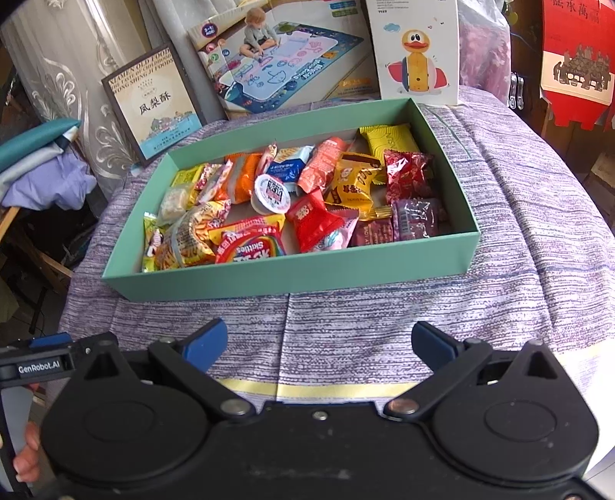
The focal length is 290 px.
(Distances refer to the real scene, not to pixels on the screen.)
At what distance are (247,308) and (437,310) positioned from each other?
0.563ft

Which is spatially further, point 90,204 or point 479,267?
point 90,204

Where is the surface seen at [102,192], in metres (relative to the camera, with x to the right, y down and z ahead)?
(-0.527, -0.148, 0.539)

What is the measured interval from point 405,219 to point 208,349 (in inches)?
8.58

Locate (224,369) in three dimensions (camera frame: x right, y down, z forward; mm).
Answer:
(-82, 102, 228)

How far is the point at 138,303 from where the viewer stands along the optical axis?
299 mm

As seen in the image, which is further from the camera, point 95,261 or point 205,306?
point 95,261

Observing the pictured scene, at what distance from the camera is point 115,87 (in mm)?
391

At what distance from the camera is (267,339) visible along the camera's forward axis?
240 mm

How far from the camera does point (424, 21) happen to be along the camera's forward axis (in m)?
0.296

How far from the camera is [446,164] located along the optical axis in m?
0.244

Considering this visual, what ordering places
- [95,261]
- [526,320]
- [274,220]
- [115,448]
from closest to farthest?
1. [115,448]
2. [526,320]
3. [274,220]
4. [95,261]

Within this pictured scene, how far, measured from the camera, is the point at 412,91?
0.406 meters

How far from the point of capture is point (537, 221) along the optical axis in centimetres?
23.9

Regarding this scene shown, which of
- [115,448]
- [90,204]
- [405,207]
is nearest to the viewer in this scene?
[115,448]

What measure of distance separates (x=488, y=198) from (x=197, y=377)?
31.5 cm

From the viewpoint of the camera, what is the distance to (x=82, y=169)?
0.354 m

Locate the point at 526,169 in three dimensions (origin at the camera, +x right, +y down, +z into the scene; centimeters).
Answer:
(27.6, -11.1, 29.4)

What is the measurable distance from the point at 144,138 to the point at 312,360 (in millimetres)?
549

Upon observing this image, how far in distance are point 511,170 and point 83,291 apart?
63.9 centimetres

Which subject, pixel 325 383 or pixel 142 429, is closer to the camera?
pixel 142 429

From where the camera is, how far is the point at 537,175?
0.289m

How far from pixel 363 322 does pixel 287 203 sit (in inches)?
6.28
